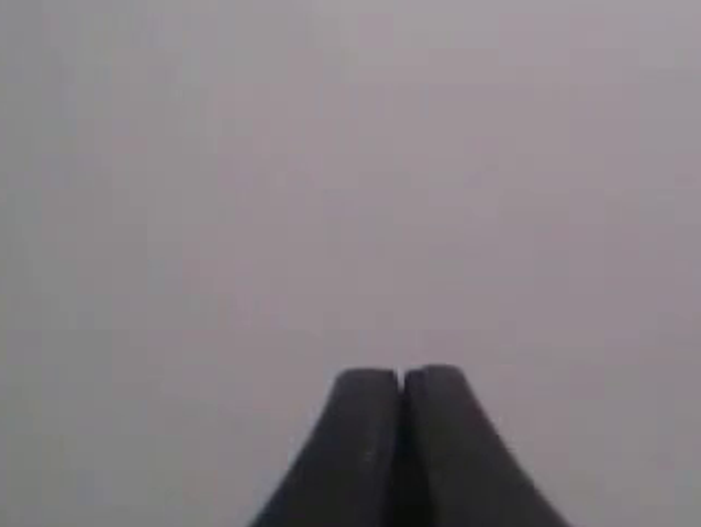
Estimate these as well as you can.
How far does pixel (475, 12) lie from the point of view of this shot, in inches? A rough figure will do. 15
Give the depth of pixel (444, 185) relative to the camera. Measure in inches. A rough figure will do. 15
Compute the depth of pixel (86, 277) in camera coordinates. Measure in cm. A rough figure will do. 41
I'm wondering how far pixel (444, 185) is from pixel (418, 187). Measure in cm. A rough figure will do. 1
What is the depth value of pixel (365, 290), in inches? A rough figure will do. 16
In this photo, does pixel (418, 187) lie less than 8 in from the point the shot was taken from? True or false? False.
